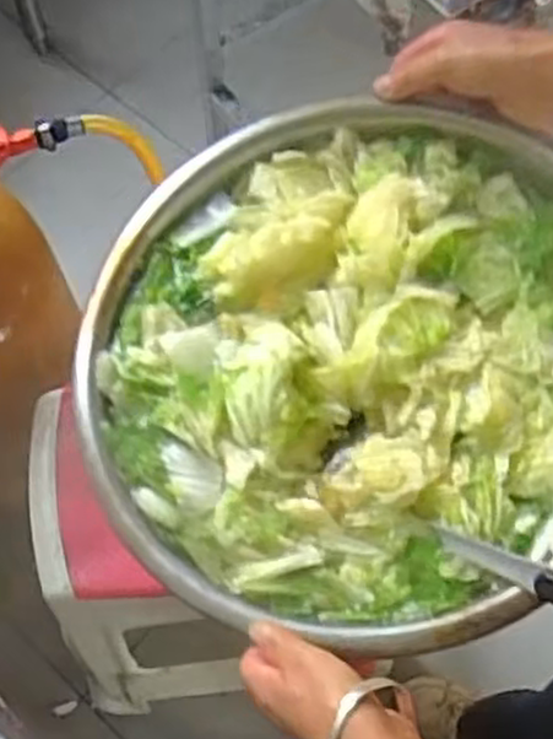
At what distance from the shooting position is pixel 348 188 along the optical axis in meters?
0.649

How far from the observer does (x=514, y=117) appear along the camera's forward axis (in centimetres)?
60.6

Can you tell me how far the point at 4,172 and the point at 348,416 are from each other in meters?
0.529

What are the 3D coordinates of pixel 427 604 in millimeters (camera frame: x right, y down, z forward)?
(88, 136, 513)

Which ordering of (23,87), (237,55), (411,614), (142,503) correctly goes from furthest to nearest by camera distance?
(23,87)
(237,55)
(142,503)
(411,614)

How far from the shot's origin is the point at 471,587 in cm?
51.9

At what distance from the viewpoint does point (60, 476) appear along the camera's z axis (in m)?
0.897

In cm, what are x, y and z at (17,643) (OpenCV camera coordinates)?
(-34.6, 36.4, 116.0)

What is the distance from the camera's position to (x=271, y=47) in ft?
4.989

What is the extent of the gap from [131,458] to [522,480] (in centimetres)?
24.4

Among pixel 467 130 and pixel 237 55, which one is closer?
pixel 467 130

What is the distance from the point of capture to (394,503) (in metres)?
0.542

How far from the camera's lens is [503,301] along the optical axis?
0.600m

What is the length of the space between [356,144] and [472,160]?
0.082 m

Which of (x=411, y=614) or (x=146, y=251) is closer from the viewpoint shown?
(x=411, y=614)

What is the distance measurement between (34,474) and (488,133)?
1.732ft

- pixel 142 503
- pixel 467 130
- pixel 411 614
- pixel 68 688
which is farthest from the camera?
pixel 68 688

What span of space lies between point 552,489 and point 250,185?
29.1 centimetres

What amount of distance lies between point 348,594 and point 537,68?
33.2 cm

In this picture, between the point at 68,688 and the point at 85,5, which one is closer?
the point at 68,688

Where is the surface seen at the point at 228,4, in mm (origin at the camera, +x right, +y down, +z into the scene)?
(-70, -517, 1411)

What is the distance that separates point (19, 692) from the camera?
115.0 centimetres

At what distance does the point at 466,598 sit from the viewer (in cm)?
51.6
